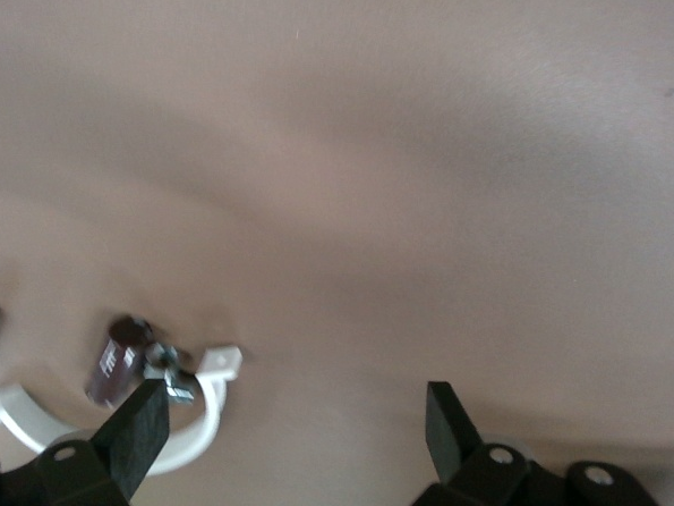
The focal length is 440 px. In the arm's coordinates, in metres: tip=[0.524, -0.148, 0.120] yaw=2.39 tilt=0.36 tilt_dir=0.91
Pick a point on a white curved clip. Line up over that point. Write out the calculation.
White curved clip: pixel (11, 408)
Going straight down, the gripper lands at: (300, 250)
Error right in the picture ≈ -0.216 m
Error up in the picture ≈ -0.119 m
Picture right, in the arm's axes = (cos(yaw), sin(yaw)) = (cos(2.39), sin(2.39)) = (-0.731, 0.683)
Picture up, in the arm's axes = (-sin(yaw), cos(yaw)) = (-0.683, -0.731)
Move = error right × picture right + error up × picture up = -0.216 × (-0.731, 0.683) + (-0.119) × (-0.683, -0.731) = (0.239, -0.061) m
Target = tip + move = (0.524, -0.148) + (0.239, -0.061) = (0.763, -0.209) m
Length of the move = √(0.239² + (-0.061)²) = 0.247 m
Lined up before moving (within 0.02 m)? 0.247 ≥ 0.02, so no
